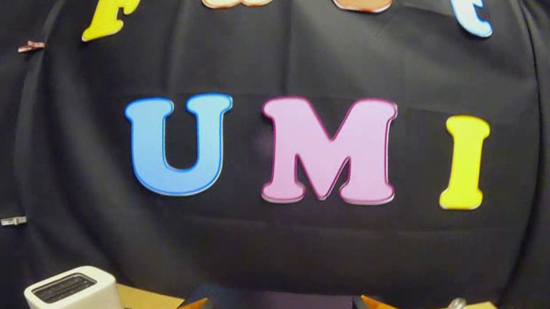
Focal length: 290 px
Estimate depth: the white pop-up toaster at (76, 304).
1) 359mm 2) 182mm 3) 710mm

1

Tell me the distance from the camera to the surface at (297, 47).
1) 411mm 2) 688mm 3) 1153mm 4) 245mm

2

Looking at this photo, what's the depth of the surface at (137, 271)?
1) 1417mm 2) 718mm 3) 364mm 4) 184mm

2

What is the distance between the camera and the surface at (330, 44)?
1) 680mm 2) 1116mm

1

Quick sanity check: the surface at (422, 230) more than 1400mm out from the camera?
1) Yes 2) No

2

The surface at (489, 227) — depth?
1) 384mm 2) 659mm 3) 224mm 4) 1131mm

2

